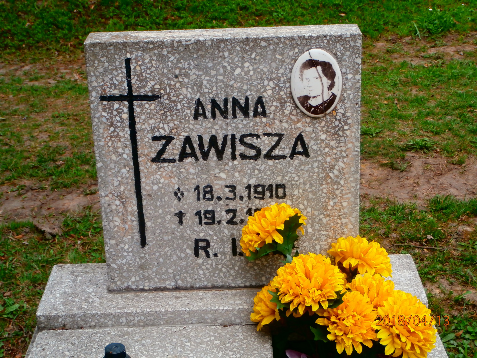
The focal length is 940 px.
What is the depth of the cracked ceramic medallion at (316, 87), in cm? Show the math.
Endpoints: (316, 48), (316, 117)
Real size ≈ 14.1 cm
Size in the image = 117 − 48 = 69 px
Depth = focal length × real size ÷ size in the image = 940 × 14.1 ÷ 69 = 192.1 cm
